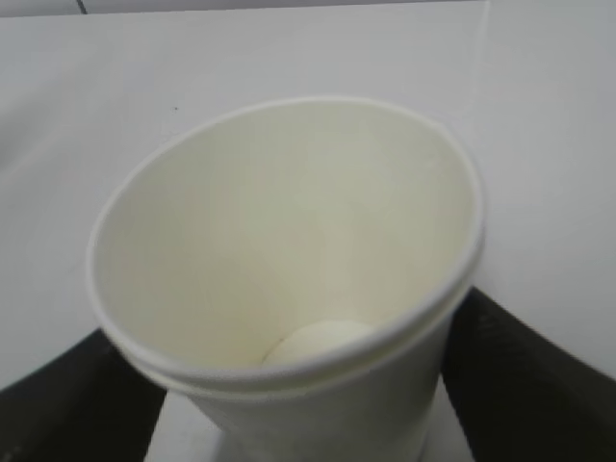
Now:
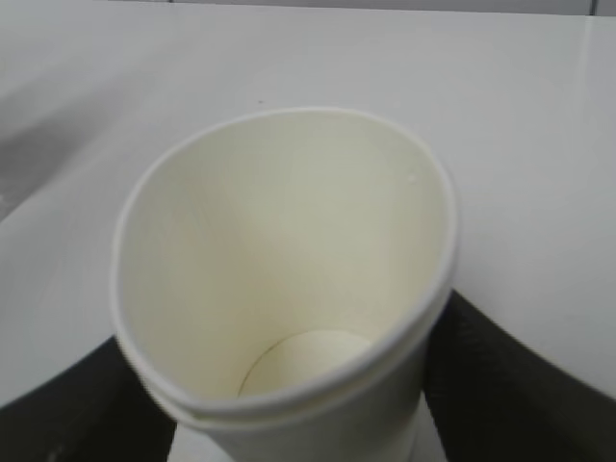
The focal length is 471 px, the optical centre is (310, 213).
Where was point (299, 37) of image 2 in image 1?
[215, 41]
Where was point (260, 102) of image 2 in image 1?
[177, 109]
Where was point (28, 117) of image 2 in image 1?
out of view
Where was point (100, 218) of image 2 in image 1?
[13, 243]
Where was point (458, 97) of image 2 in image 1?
[369, 89]
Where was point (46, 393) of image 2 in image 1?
on the gripper
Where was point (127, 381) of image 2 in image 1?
on the gripper
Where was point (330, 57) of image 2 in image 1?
[246, 59]
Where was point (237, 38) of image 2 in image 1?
[152, 48]
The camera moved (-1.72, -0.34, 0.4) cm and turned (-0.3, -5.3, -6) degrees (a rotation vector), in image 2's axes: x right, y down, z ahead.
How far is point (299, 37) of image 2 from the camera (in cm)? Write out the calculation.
Match in image 1: (215, 41)
Lens distortion: small
Without the rotation = (215, 41) rotated by (0.3, 5.3, 6) degrees = (278, 34)
Disparity in x = 278 - 299 = -21 px
Pixels from centre = 278 - 310 = -32 px
Depth = (focal length * move right - pixels from centre * move ahead) / disparity = (471 * (-1.72) - (-32) * 0.4) / (-21) = (-810.12 - (-12.8)) / (-21) = -797.32 / (-21) = 38.0 cm
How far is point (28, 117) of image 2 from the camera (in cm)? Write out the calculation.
Match in image 1: out of view, so can't triangulate
Estimated depth ≈ 35.0 cm
